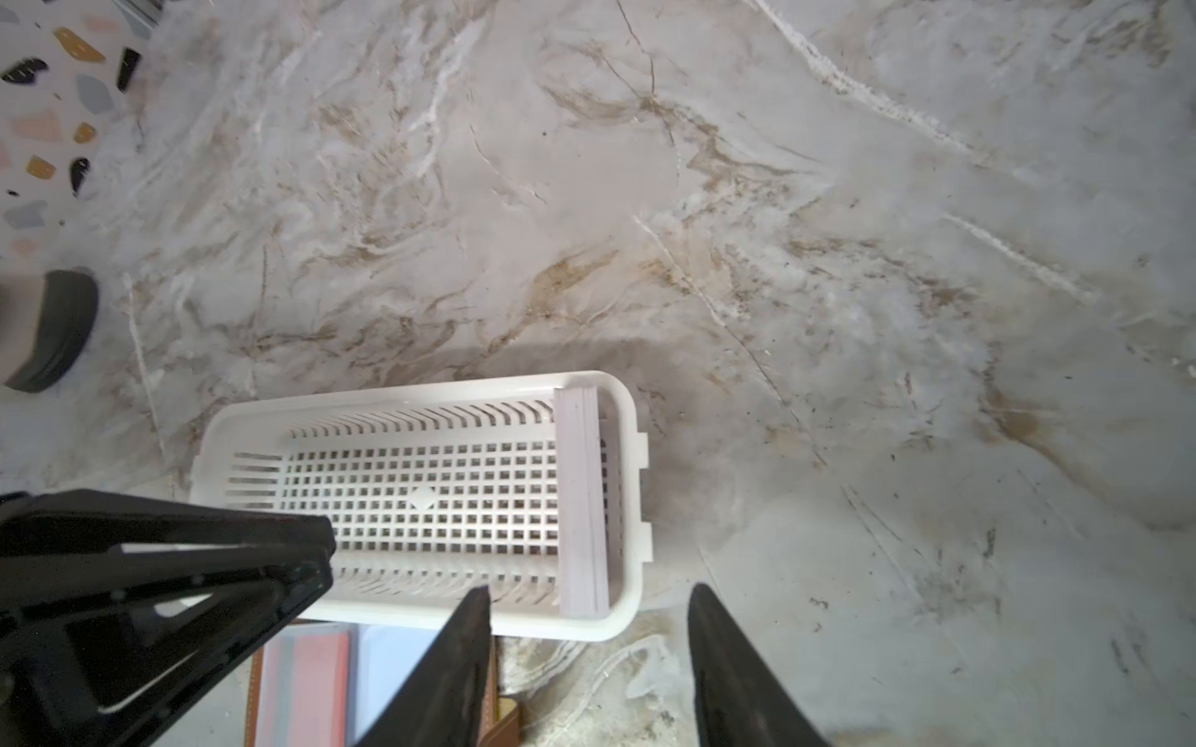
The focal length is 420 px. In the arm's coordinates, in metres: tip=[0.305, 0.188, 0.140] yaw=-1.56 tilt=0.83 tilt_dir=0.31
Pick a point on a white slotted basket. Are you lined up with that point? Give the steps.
White slotted basket: pixel (425, 465)
Where the gripper would land if lowered vertically: (648, 568)
Gap right in the picture ≈ -0.138 m
Gap up in the picture ≈ 0.047 m
Picture right, in the arm's axes = (cos(yaw), sin(yaw)) = (cos(-1.56), sin(-1.56)) = (0.011, -1.000)
Picture up, in the arm's axes = (-sin(yaw), cos(yaw)) = (1.000, 0.011)
Move = gap right × picture right + gap up × picture up = -0.138 × (0.011, -1.000) + 0.047 × (1.000, 0.011) = (0.045, 0.139) m
New position = tip + move = (0.305, 0.188) + (0.045, 0.139) = (0.350, 0.327) m
Length of the move = √(0.045² + 0.139²) = 0.146 m
Lined up (within 0.02 m)? 0.146 ≥ 0.02, so no
